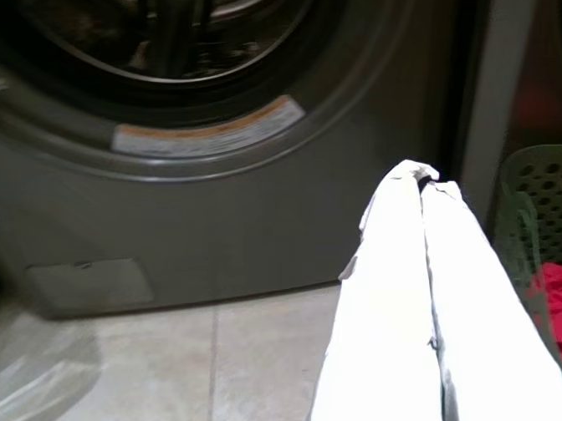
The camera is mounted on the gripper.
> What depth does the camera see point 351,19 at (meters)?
0.635m
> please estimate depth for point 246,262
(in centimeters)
86.3cm
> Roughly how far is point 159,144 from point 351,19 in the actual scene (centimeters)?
29.0cm
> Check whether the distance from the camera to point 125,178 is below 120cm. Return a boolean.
true
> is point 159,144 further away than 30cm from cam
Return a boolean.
true
